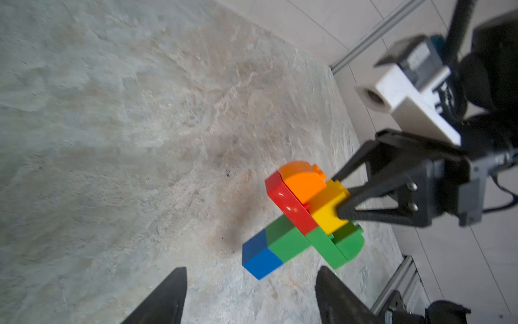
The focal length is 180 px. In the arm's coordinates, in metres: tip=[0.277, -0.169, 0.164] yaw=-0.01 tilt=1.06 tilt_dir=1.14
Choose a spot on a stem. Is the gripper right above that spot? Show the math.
Stem: at (269, 247)
Where the gripper would land: (173, 268)
Offset right in the image ~ 0.078 m
Offset up in the image ~ 0.019 m
Image right, in the arm's axes = (cos(yaw), sin(yaw)) = (cos(-0.01), sin(-0.01)) = (1.000, -0.010)
Image up, in the arm's axes = (-sin(yaw), cos(yaw)) = (0.010, 1.000)
Move = offset right * image right + offset up * image up = 0.078 * (1.000, -0.010) + 0.019 * (0.010, 1.000) = (0.078, 0.018) m
Goal = tip + move = (0.277, -0.169) + (0.078, 0.018) = (0.355, -0.151) m
Distance to move = sqrt(0.078**2 + 0.018**2) = 0.080 m
Lined up (within 0.02 m)? 0.080 >= 0.02, so no
